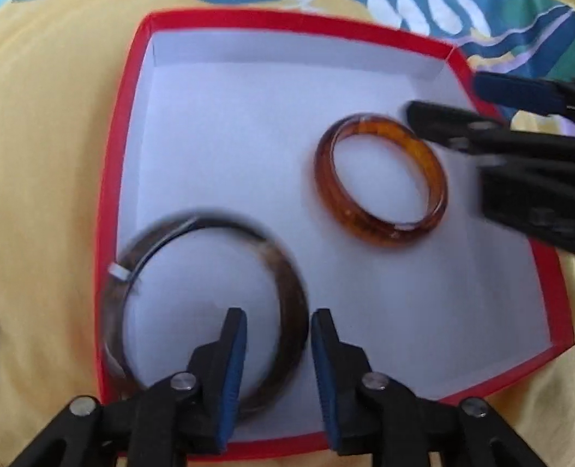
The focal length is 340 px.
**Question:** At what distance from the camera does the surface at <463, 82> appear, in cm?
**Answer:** 18.6

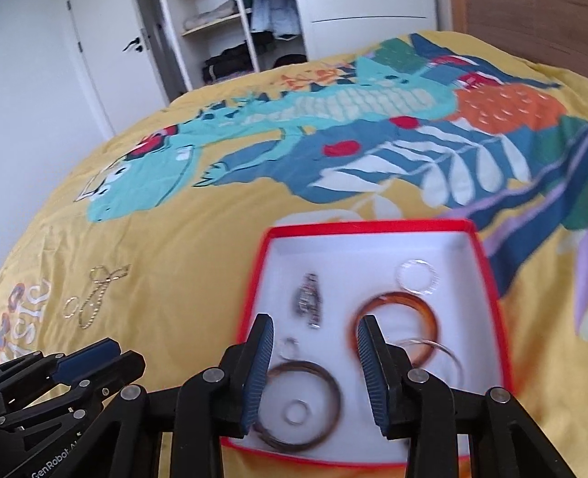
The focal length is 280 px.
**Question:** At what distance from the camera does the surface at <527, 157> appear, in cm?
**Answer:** 29.4

